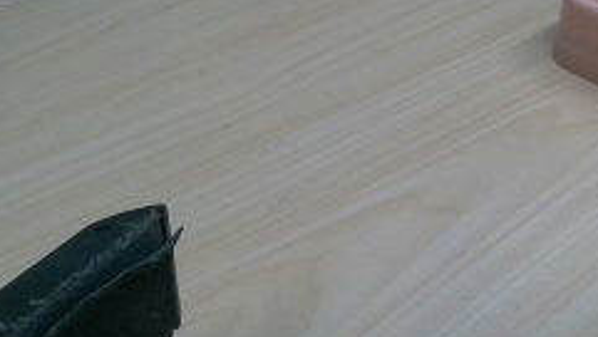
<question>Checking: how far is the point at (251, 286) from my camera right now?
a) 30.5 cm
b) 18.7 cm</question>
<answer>b</answer>
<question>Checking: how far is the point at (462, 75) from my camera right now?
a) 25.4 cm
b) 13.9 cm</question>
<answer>a</answer>
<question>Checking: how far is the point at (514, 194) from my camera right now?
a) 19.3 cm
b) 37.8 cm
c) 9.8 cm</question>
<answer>a</answer>
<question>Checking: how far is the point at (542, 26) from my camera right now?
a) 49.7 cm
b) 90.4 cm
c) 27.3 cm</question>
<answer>c</answer>
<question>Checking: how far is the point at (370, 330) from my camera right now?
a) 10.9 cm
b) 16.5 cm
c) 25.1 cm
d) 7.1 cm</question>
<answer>b</answer>
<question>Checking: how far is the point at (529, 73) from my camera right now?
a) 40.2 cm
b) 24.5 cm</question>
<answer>b</answer>
